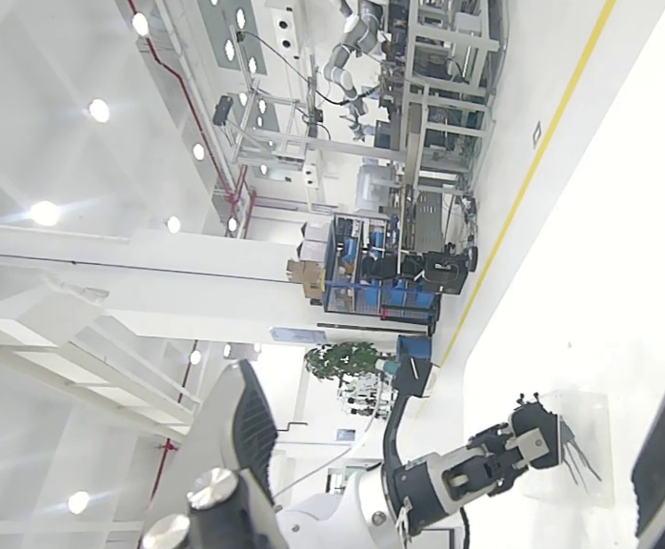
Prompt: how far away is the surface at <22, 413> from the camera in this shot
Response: Looks like 5.562 m.

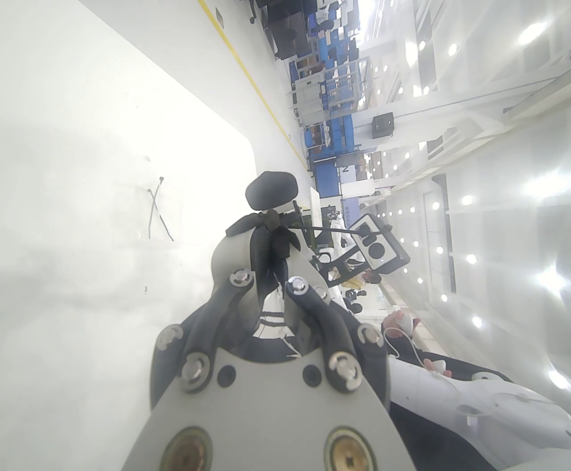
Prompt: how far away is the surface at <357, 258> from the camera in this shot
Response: Looks like 0.269 m.

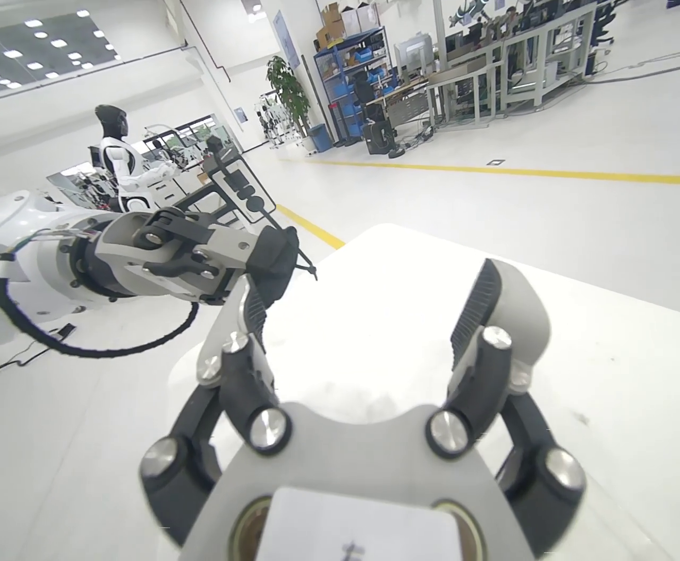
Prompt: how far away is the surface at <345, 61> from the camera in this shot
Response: Looks like 4.123 m.

